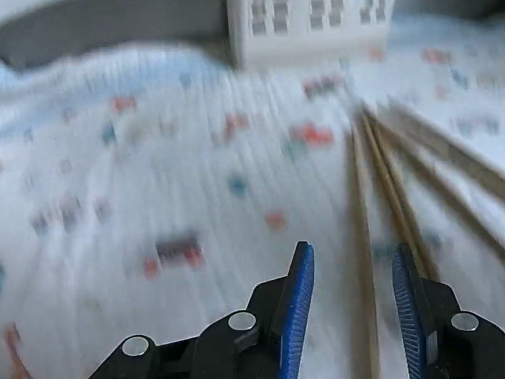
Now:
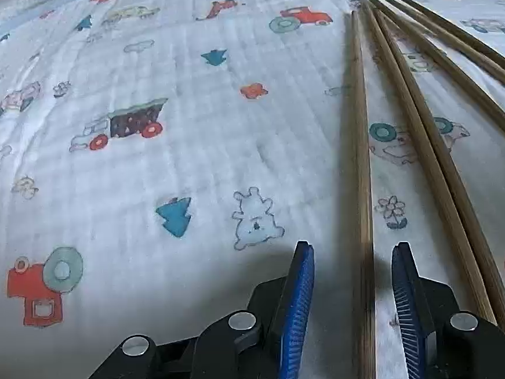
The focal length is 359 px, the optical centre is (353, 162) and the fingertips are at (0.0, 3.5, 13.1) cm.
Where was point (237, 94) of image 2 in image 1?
[262, 223]
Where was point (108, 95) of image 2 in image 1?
[149, 220]
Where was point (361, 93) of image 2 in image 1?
[363, 216]
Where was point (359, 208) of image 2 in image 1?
[368, 321]
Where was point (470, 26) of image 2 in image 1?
[456, 126]
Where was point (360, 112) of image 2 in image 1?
[363, 236]
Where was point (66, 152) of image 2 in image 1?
[123, 276]
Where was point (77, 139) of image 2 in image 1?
[129, 262]
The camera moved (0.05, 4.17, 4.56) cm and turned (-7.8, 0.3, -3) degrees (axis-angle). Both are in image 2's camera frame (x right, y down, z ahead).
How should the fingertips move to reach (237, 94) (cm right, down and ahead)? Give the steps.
In image 1: (262, 223)
Lens distortion: too large to triangulate
Depth by eye ≈ 17.9 cm
Right of the camera ≈ -6.1 cm
Down from the camera ≈ -3.6 cm
From the fingertips = (right, down, depth) − fingertips = (-6.1, -3.6, 17.9) − (0.0, 3.5, 13.1) = (-6.1, -7.1, 4.8) cm
Between the fingers? no
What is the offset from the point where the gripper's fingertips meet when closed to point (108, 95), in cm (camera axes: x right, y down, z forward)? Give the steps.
In image 1: (149, 220)
Lens distortion: too large to triangulate
Depth by eye ≈ 16.8 cm
Right of the camera ≈ -14.0 cm
Down from the camera ≈ -3.8 cm
From the fingertips = (right, down, depth) − fingertips = (-14.0, -3.8, 16.8) − (0.0, 3.5, 13.1) = (-14.0, -7.3, 3.7) cm
Between the fingers? no
